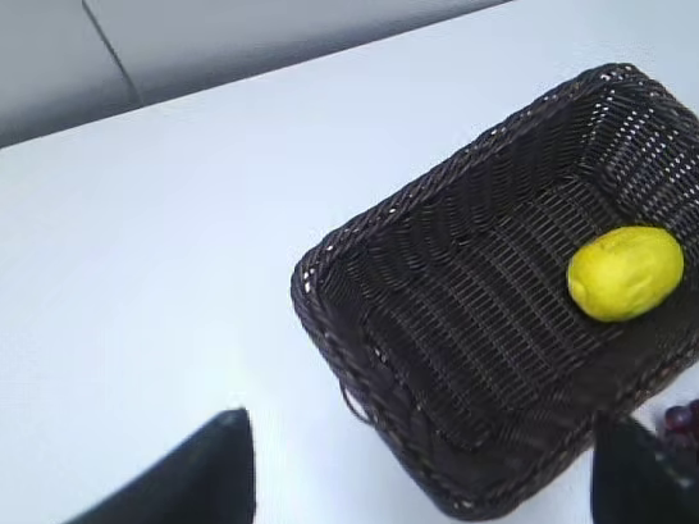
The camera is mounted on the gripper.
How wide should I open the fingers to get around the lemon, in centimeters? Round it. 9
